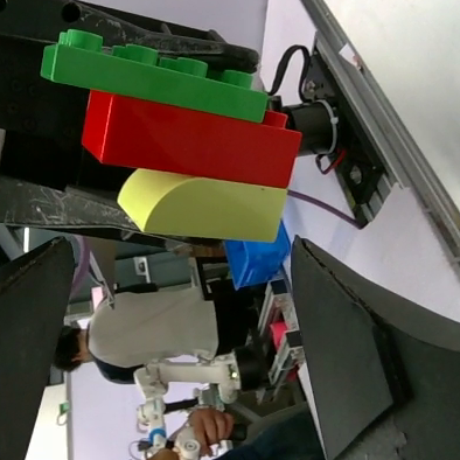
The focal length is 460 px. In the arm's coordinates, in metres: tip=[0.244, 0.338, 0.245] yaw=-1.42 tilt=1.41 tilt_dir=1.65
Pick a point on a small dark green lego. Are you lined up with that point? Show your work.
Small dark green lego: pixel (133, 71)
Where the gripper would land if lowered vertically: (250, 235)
Error right in the picture ~ -0.019 m
Error up in the picture ~ 0.053 m
Picture right, in the arm's axes = (cos(yaw), sin(yaw)) = (cos(-1.42), sin(-1.42)) = (0.150, -0.989)
Picture up, in the arm's axes = (-sin(yaw), cos(yaw)) = (0.989, 0.150)
Move = error right * picture right + error up * picture up = -0.019 * (0.150, -0.989) + 0.053 * (0.989, 0.150) = (0.050, 0.027) m
New position = tip + move = (0.244, 0.338) + (0.050, 0.027) = (0.294, 0.365) m
Distance to move = sqrt(0.050**2 + 0.027**2) = 0.057 m
Lined up (within 0.02 m)? 0.057 >= 0.02, so no
